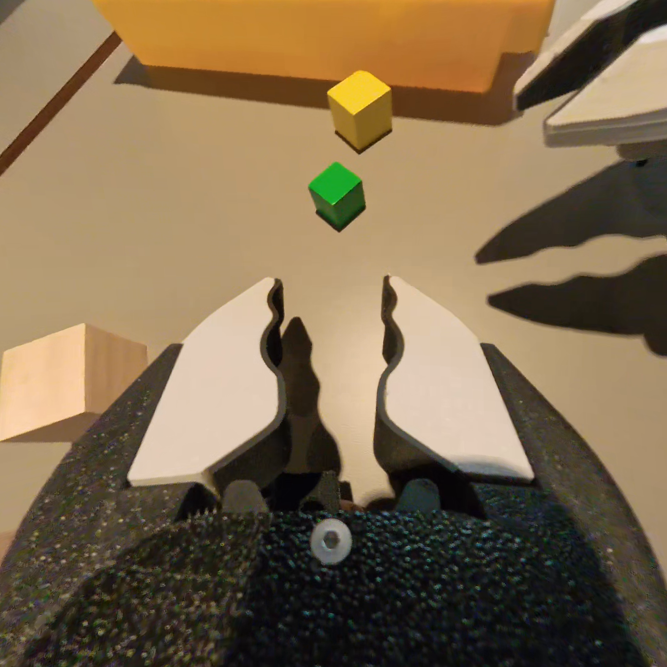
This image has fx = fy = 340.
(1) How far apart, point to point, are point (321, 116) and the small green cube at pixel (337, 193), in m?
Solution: about 0.083 m
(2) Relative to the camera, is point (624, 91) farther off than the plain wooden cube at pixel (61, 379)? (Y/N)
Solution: N
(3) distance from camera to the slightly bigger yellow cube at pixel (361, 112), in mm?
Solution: about 172 mm
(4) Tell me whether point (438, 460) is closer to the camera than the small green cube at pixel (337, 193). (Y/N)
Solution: Y
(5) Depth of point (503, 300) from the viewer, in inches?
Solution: about 6.0 in
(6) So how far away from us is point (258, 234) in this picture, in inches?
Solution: about 7.5 in
